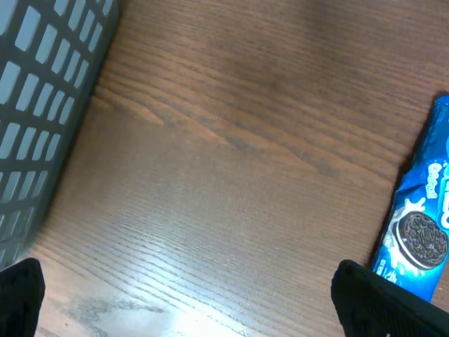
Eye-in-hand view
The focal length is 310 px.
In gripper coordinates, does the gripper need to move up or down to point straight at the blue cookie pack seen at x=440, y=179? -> down
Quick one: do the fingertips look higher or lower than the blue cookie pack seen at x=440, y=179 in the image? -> lower
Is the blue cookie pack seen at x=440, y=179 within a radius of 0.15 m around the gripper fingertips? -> no
